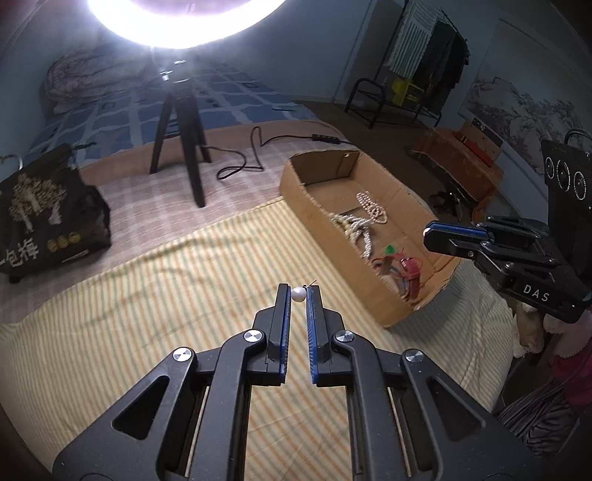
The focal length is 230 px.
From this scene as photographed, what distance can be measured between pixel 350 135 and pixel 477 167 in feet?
3.13

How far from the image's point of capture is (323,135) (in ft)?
1.83

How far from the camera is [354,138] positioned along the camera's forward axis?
1.47 metres

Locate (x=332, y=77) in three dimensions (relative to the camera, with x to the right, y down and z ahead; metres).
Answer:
(0.334, -1.441, 1.729)

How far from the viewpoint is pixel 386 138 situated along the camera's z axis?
166.4cm

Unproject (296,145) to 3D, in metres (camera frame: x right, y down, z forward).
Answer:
(0.000, -0.191, 0.470)

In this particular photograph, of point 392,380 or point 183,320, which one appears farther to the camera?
point 183,320

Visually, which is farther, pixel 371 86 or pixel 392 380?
pixel 371 86

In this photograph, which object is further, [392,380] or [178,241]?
[178,241]

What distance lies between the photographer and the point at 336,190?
0.38 meters

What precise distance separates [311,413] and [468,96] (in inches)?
141.97

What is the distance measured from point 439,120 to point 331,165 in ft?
9.84

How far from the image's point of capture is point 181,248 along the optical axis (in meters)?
0.24

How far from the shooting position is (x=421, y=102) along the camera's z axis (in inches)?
74.52

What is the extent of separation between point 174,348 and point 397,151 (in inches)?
70.19

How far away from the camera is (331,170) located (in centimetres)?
38.8

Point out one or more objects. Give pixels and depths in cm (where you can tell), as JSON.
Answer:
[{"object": "black tripod", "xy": [185, 122], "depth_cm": 24.4}, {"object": "white pearl earring", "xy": [298, 293], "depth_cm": 12.1}, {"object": "black printed bag", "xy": [44, 215]}, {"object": "cardboard box", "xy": [315, 207], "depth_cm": 26.5}, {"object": "striped cloth", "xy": [148, 315], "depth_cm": 18.8}, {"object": "clothes rack", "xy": [418, 85], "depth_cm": 172.2}]

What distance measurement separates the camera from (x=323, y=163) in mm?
365
